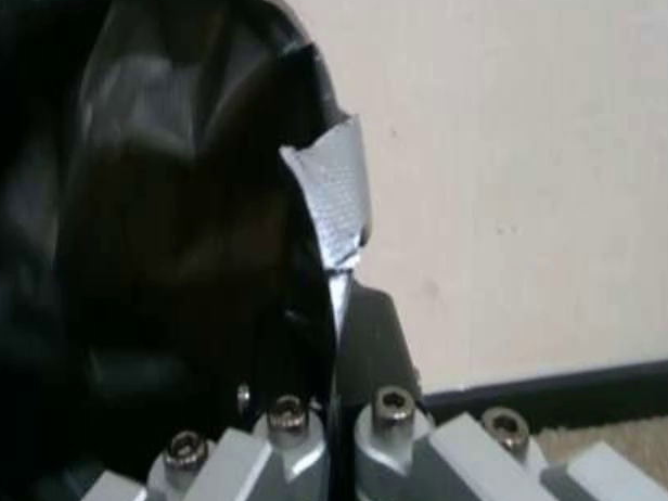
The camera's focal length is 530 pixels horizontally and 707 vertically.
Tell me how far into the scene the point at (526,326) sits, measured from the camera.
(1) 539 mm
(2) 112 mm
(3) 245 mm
(1)
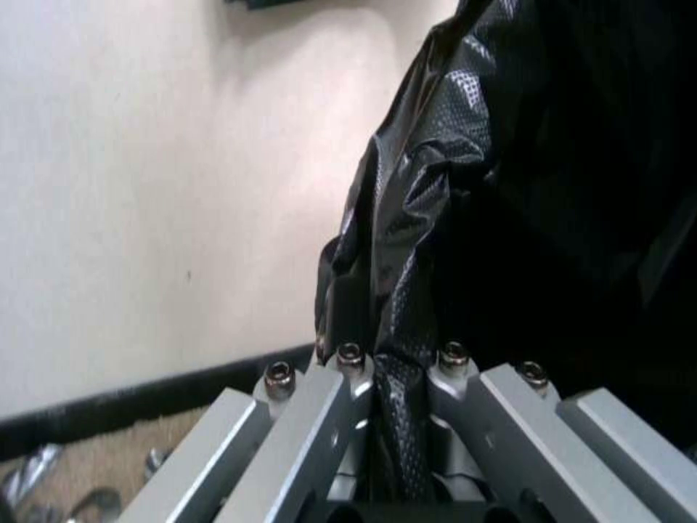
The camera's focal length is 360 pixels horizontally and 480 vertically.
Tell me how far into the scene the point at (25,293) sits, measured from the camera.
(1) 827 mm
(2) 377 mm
(2)
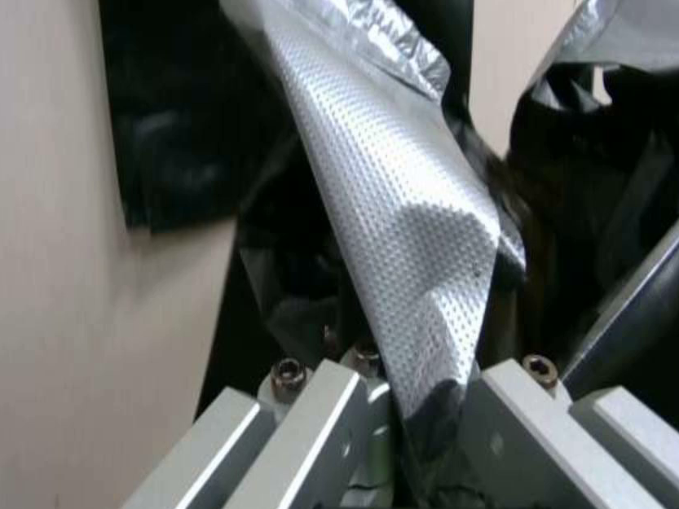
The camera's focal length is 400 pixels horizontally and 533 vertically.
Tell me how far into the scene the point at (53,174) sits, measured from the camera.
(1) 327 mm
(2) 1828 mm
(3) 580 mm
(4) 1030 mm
(1)
